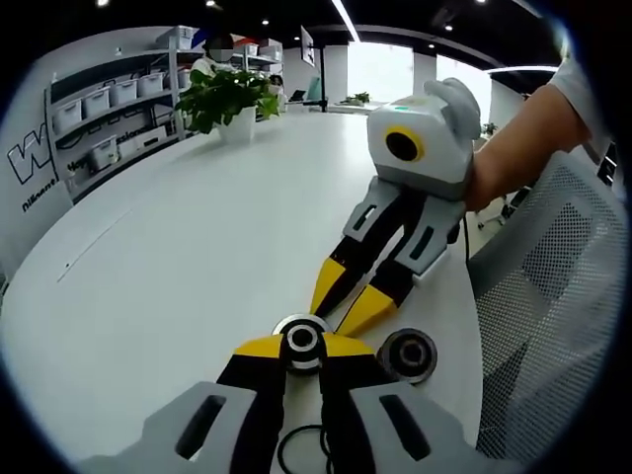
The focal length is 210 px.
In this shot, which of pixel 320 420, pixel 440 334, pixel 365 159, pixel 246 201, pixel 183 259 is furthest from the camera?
pixel 365 159

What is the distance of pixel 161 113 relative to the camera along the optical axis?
1713 millimetres

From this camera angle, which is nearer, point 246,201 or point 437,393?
point 437,393

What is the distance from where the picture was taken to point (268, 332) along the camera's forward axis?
0.145 m

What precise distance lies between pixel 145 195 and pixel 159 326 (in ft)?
1.292

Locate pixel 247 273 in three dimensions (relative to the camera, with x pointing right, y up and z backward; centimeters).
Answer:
(-6.3, -3.0, -19.2)

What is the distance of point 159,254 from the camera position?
0.213m

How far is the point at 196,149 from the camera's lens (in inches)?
26.25

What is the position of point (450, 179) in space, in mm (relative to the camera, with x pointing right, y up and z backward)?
(84, 38, -104)

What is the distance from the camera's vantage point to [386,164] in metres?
0.139

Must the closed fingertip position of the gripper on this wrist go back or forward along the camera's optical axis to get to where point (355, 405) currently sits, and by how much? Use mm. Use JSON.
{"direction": "back", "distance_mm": 68}

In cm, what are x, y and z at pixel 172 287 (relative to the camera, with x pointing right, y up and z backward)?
(-14.3, -4.7, -17.4)

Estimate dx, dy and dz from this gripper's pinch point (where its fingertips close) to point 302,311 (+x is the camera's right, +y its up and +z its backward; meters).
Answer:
(-0.012, 0.003, -0.045)

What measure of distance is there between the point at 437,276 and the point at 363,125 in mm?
948

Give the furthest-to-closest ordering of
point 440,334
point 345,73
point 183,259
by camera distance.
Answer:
point 345,73, point 183,259, point 440,334

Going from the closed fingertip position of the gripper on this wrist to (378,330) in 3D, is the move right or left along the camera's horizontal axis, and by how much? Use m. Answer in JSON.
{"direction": "right", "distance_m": 0.046}

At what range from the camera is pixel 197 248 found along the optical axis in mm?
220

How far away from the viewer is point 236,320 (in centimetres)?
15.2

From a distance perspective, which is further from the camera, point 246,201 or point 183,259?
point 246,201

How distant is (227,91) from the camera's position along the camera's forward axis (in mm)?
490

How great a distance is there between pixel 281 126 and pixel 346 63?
15.489ft

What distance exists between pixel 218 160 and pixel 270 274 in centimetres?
45.1

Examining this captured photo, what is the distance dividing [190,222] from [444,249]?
0.303 m

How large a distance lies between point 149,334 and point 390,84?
18.152 ft

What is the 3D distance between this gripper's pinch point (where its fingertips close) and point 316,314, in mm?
32

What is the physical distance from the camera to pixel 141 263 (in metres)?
0.200
